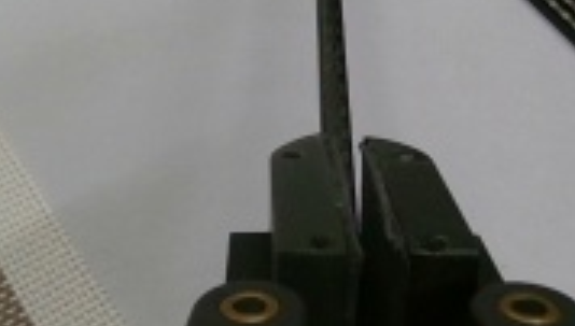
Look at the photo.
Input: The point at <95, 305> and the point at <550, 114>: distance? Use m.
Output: 0.124 metres.
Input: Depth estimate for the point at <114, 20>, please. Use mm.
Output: 177 millimetres.
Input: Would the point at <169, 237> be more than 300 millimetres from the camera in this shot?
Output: No.
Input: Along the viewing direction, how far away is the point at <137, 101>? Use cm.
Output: 16.7 centimetres.
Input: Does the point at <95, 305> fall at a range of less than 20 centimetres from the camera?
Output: Yes.
